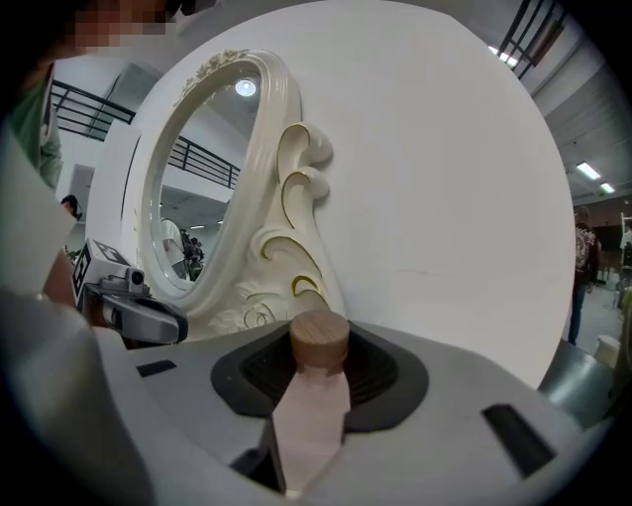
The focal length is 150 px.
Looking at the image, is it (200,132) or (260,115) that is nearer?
(260,115)

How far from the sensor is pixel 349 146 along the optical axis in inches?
5.56

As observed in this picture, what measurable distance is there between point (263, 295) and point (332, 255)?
9.6 centimetres

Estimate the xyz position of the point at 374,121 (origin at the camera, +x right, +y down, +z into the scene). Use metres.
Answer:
(0.068, -0.151, 0.132)

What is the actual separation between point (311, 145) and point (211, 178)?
5967 mm

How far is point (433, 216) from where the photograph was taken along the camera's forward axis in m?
0.127

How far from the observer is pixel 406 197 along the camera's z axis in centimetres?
13.2

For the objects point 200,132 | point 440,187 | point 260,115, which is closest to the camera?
point 440,187

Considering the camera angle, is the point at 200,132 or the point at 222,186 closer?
the point at 200,132

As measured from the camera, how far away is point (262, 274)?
6.97 inches

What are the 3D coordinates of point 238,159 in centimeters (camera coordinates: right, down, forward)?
(-290.4, -347.4, 466.4)

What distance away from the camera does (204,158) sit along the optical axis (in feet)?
11.920

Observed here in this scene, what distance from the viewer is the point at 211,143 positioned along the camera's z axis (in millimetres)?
3509

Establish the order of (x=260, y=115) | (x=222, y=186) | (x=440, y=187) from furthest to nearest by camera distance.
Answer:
(x=222, y=186), (x=260, y=115), (x=440, y=187)

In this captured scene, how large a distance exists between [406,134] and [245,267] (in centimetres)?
25.2

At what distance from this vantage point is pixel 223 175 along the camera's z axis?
14.843 ft

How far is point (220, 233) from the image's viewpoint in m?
0.179

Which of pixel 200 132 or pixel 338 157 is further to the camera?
pixel 200 132

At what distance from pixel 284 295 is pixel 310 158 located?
0.159 meters

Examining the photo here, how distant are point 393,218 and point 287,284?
0.436 feet

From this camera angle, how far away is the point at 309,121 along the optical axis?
0.148 m

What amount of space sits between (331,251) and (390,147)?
132mm

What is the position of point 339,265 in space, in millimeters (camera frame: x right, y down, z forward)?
(24, 13, 150)
